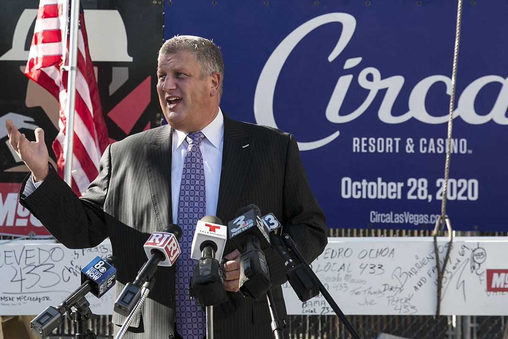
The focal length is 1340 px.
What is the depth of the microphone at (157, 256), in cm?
305.6
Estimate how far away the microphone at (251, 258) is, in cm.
301.9
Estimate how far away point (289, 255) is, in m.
3.07
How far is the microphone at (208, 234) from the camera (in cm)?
304.7
